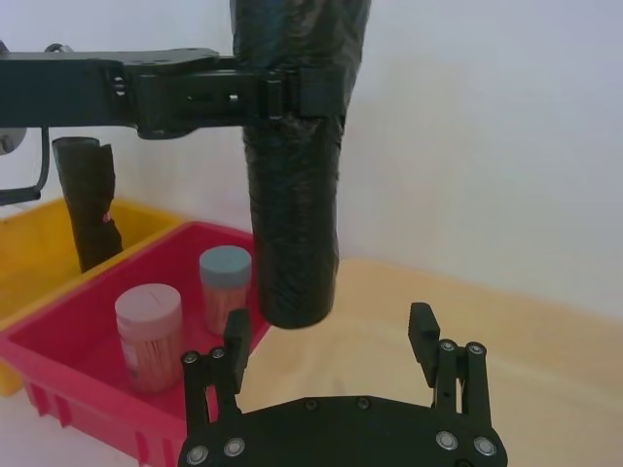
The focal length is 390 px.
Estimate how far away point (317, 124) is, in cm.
15.5
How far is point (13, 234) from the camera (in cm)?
44.2
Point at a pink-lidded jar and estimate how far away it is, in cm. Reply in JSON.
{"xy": [148, 308], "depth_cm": 29.9}
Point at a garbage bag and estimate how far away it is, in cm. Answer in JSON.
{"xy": [85, 164], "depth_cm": 39.3}
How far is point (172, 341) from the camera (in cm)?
31.0
